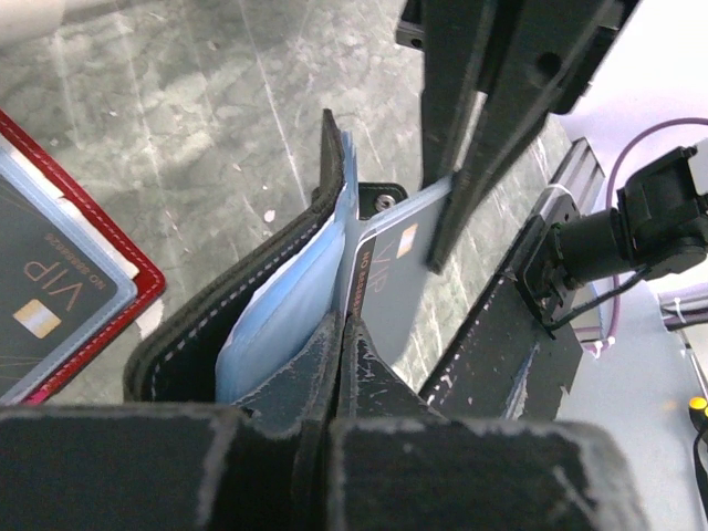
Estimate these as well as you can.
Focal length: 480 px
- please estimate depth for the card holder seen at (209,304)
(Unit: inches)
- 4.0 inches
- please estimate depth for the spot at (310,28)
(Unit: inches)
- 12.3 inches
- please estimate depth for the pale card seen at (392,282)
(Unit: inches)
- 6.4 inches
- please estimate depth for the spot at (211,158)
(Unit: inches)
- 9.1 inches
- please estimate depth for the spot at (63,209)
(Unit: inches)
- 6.7 inches
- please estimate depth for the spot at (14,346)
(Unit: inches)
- 5.9 inches
